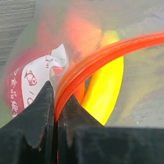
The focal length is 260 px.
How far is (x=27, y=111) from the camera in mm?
102

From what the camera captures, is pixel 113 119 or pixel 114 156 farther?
pixel 113 119

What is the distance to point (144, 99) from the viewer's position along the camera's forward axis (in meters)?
0.370

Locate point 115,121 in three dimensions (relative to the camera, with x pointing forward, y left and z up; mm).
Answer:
(361, -43, -51)

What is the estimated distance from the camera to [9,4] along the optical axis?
1.176 ft

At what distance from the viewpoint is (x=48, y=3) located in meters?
0.367

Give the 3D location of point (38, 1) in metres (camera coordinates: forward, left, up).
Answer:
(0.365, 0.062, 0.115)

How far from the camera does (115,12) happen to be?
1.244 feet

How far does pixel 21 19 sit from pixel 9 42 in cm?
3.7

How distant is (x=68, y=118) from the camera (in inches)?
3.71

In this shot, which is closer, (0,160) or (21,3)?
(0,160)

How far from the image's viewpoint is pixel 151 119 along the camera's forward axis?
0.369 metres

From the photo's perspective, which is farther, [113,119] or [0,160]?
[113,119]

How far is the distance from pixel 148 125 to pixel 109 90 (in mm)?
132

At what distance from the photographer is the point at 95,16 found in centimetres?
37.3
